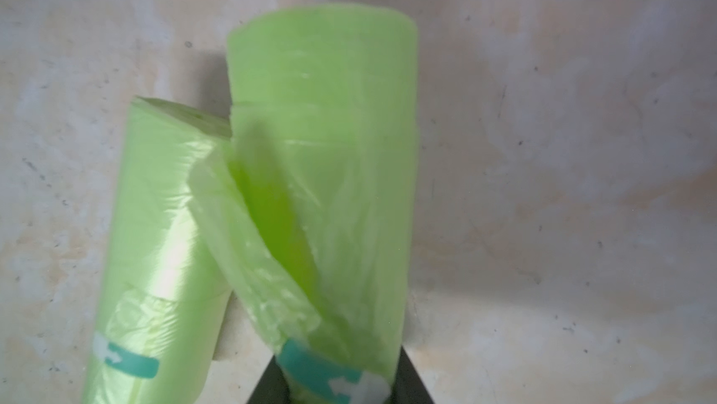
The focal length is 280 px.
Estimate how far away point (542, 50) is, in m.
0.101
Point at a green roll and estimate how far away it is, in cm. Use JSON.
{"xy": [164, 289], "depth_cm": 10.3}
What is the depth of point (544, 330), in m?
0.119
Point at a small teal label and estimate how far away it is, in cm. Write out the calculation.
Pixel: (133, 364)
Edge pixels: (93, 344), (156, 373)
Apparent size = √((156 - 93)² + (373 - 344)²) = 69 px
Real size ≈ 2.8 cm
Depth = focal length · real size / apparent size = 280 · 2.8 / 69 = 11.4 cm
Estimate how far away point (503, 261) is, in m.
0.117
